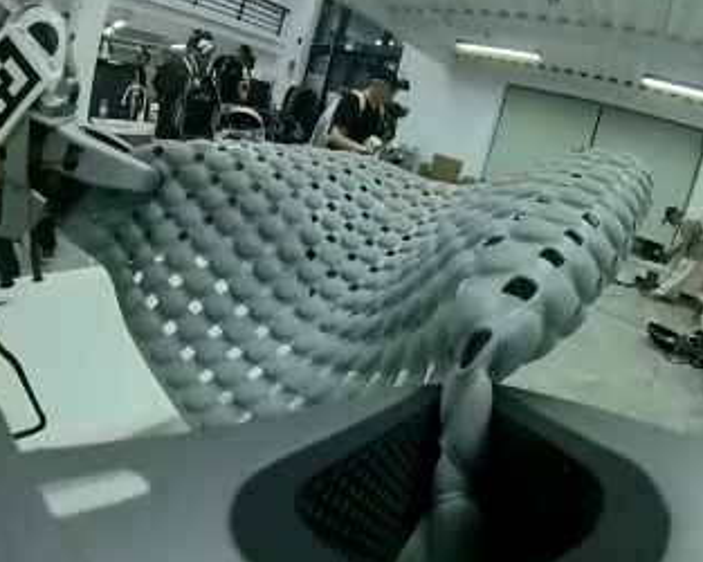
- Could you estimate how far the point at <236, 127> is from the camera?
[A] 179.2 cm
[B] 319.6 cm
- B
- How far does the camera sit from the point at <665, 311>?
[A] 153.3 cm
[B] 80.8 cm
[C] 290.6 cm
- C
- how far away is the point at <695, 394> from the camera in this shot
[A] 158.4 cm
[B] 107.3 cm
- A
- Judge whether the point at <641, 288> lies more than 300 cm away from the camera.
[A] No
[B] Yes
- B
